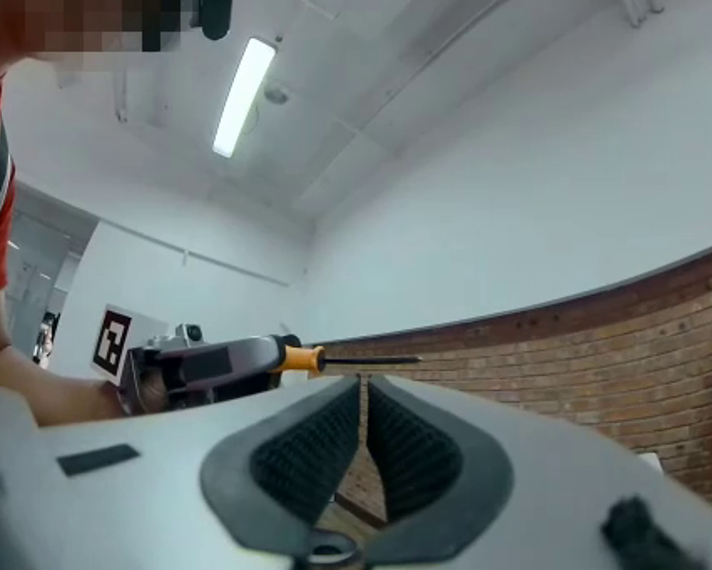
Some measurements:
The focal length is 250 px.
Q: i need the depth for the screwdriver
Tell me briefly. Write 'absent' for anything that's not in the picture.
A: The depth is 0.19 m.
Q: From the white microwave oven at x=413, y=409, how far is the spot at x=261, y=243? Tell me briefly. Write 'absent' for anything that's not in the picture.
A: absent
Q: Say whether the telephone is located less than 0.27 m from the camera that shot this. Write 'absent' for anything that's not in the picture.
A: absent
